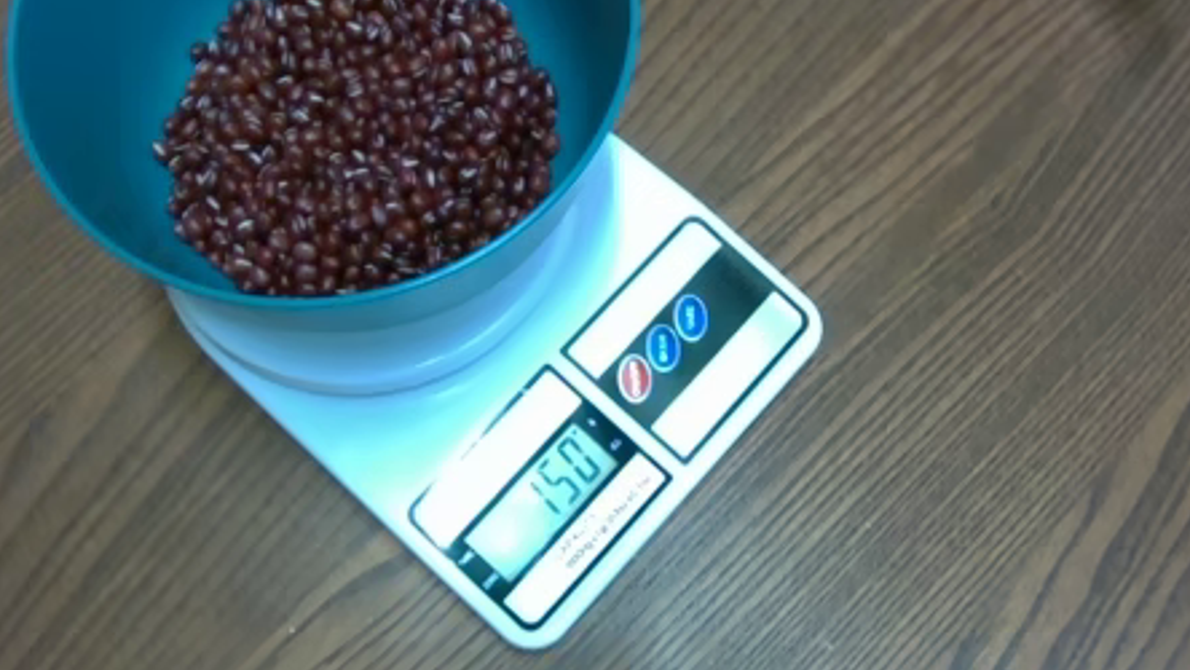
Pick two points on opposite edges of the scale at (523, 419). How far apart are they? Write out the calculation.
Actual size ≈ 14.9 cm
Opposite edges: (346, 485), (650, 167)
Apparent size = √((650 - 346)² + (485 - 167)²) = 440 px
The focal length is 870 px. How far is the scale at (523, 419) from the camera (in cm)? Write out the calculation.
Distance from the camera = focal length · actual size / apparent size = 870 · 14.9 / 440 = 29.5 cm
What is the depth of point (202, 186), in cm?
26.8
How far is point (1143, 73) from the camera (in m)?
0.331
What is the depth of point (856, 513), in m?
0.293
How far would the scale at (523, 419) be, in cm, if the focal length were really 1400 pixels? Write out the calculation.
Distance from the camera = focal length · actual size / apparent size = 1400 · 14.9 / 440 = 47.4 cm
